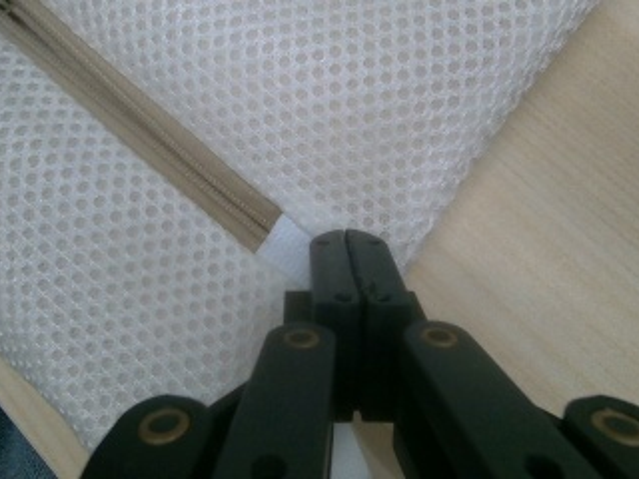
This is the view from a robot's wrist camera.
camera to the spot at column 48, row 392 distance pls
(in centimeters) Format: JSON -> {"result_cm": 10.7}
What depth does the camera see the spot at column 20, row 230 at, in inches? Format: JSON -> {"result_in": 4.3}
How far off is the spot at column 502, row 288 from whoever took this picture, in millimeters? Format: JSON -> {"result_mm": 109}
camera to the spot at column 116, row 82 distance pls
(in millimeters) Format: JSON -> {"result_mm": 116}
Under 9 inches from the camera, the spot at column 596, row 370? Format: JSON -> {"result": true}
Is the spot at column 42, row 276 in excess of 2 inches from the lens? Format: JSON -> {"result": true}
